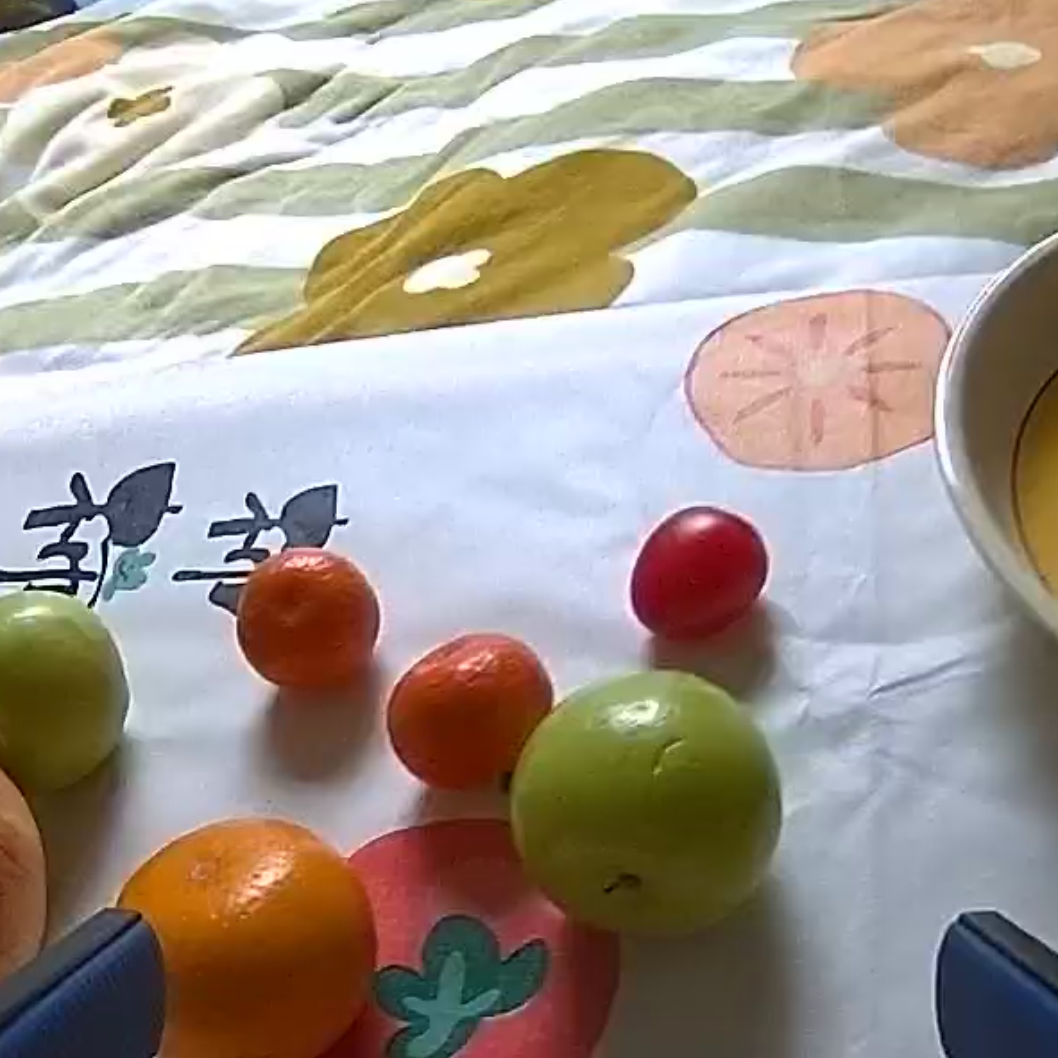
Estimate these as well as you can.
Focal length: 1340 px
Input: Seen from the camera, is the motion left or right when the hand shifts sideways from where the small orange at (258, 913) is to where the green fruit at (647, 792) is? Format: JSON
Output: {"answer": "right"}
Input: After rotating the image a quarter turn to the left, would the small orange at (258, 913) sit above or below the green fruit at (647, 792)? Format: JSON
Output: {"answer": "below"}
